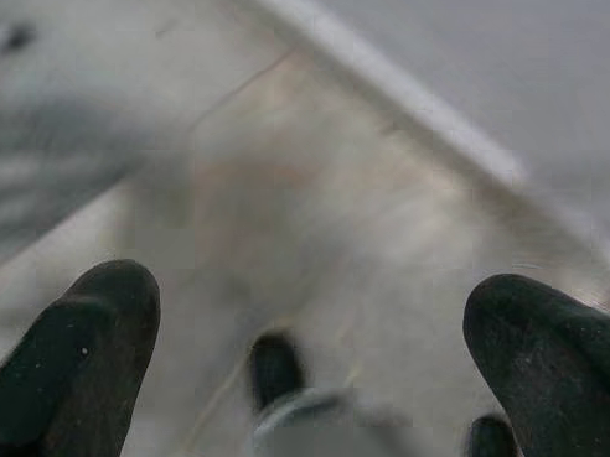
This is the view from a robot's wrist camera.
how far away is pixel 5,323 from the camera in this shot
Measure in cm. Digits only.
62.7
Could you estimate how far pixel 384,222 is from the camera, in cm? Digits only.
69.7
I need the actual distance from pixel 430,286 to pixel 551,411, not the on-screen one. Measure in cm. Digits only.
62.7
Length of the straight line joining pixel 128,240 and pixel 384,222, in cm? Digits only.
34.6
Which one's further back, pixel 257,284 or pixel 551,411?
pixel 257,284
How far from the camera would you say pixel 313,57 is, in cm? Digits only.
67.0
